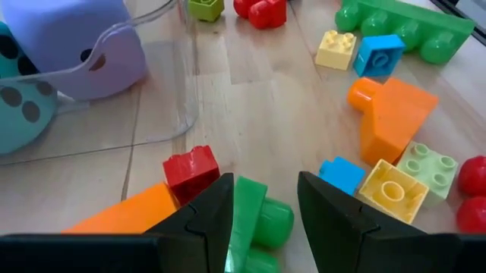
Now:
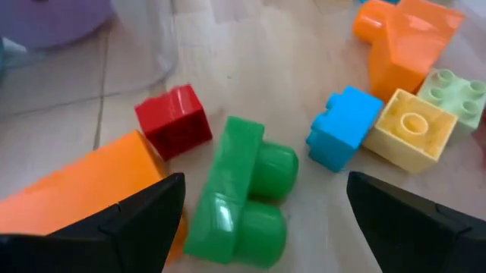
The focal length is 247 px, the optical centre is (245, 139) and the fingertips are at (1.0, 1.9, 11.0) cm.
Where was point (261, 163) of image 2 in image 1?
[263, 218]
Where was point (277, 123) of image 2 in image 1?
[279, 179]
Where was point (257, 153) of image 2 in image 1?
[260, 209]
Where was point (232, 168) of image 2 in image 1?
[239, 221]
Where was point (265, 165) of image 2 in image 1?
[266, 220]
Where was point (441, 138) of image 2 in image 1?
[414, 205]
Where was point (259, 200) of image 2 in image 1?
[261, 249]
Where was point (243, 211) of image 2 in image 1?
[246, 259]
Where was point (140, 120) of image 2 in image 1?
[167, 175]
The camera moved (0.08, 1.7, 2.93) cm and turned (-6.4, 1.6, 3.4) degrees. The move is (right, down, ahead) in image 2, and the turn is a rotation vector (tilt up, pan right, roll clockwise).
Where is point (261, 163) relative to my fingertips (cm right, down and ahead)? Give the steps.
Same point in image 1: (263, 218)
Lens distortion: small
With the camera's turn undone = (263, 218) rotated by (6.4, -1.6, -3.4) degrees = (259, 187)
Shift in y = 187 - 163 = 24 px
Pixels from centre = 187 - 139 = 48 px
Depth = (focal length · move down - pixels from centre · move ahead) / shift = (247 · 1.7 - 48 · 2.93) / 24 = (419.9 - 140.64) / 24 = 279.26 / 24 = 11.6 cm
Right of the camera = (x - centre x) · depth / focal length = (261 - 245) · 11.6 / 247 = 0.8 cm
Down from the camera = (y - centre y) · depth / focal length = (163 - 139) · 11.6 / 247 = 1.1 cm
From the fingertips = (right, down, depth) - fingertips = (0.8, 1.1, 11.6) - (1.0, 1.9, 11.0) = (-0.2, -0.8, 0.6) cm
Between the fingers? maybe
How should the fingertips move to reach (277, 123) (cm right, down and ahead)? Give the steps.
Same point in image 1: (279, 179)
Lens distortion: small
With the camera's turn undone = (279, 179) rotated by (6.4, -1.6, -3.4) degrees = (273, 149)
Shift in y = 149 - 123 = 26 px
Pixels from centre = 149 - 139 = 10 px
Depth = (focal length · move down - pixels from centre · move ahead) / shift = (247 · 1.7 - 10 · 2.93) / 26 = (419.9 - 29.3) / 26 = 390.6 / 26 = 15.0 cm
Right of the camera = (x - centre x) · depth / focal length = (277 - 245) · 15.0 / 247 = 1.9 cm
Down from the camera = (y - centre y) · depth / focal length = (123 - 139) · 15.0 / 247 = -1.0 cm
From the fingertips = (right, down, depth) - fingertips = (1.9, -1.0, 15.0) - (1.0, 1.9, 11.0) = (0.9, -2.9, 4.0) cm
Between the fingers? no
